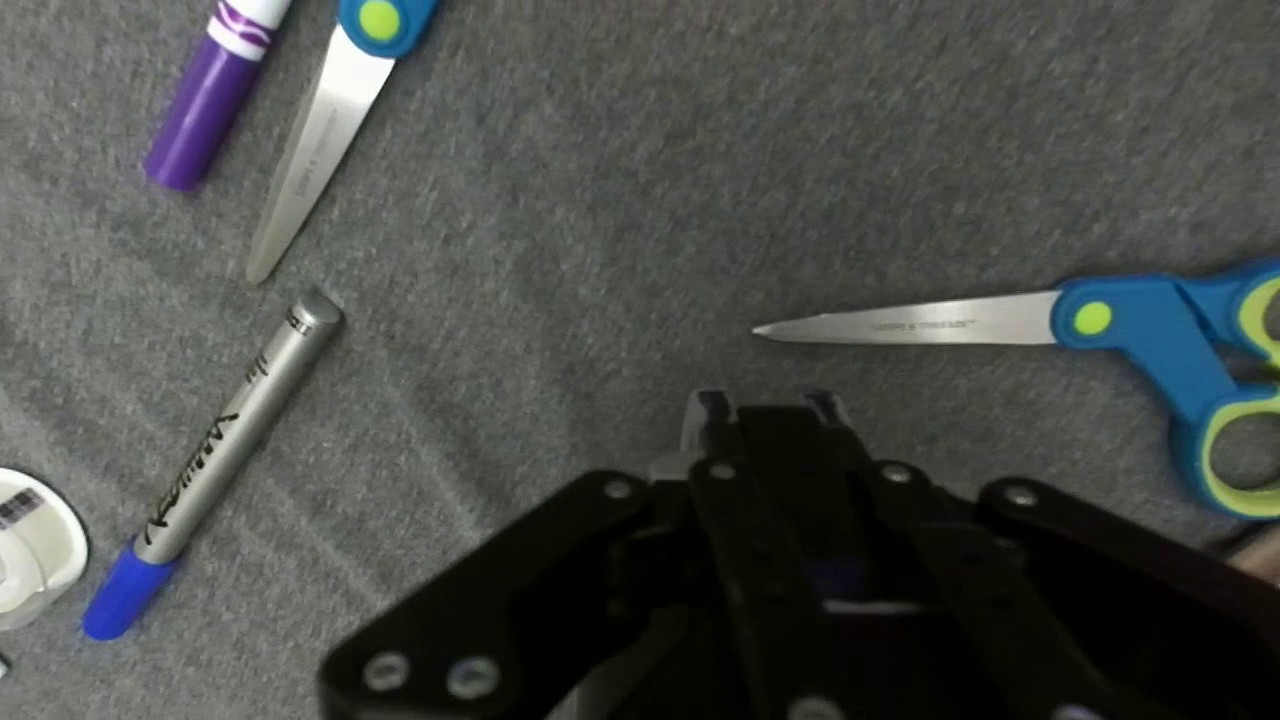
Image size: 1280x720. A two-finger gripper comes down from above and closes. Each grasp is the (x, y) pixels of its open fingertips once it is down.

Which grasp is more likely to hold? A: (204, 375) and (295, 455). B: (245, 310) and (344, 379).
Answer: A

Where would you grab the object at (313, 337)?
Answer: [[160, 448], [253, 508]]

